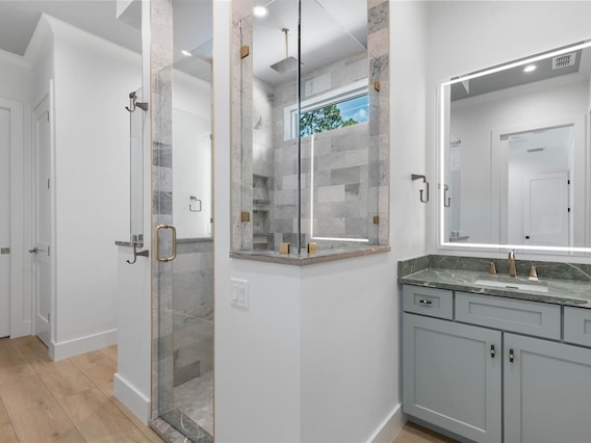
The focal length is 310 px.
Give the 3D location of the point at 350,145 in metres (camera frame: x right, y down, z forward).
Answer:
(0.40, -0.56, 2.28)

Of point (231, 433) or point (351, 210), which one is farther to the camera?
point (351, 210)

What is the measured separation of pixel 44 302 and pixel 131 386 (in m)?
1.96

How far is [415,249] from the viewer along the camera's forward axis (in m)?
2.19

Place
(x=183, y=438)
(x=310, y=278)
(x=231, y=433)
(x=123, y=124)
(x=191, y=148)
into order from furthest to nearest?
(x=123, y=124)
(x=191, y=148)
(x=183, y=438)
(x=231, y=433)
(x=310, y=278)

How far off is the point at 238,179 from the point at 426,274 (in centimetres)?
140

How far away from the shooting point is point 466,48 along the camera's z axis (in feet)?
7.23

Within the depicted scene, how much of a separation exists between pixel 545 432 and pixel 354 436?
943mm

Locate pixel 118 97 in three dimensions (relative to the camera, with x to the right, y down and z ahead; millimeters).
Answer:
(-1882, -1323, 3425)

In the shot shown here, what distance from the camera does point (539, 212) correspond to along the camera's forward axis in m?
1.97

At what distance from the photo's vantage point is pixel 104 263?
3330 mm

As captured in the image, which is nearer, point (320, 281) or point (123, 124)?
point (320, 281)

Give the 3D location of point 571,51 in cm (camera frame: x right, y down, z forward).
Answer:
(165, -102, 182)

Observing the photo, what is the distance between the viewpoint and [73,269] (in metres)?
3.12

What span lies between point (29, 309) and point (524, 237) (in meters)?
4.81

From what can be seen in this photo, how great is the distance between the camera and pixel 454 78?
2.25 metres

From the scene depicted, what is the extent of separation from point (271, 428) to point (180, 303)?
1.10m

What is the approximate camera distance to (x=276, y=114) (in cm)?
173

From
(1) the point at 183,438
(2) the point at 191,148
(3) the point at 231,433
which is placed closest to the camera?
(3) the point at 231,433

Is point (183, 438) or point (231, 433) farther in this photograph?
point (183, 438)

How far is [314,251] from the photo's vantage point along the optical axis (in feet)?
4.46

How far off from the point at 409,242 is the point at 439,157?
730 mm

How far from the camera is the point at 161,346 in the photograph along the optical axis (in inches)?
79.5
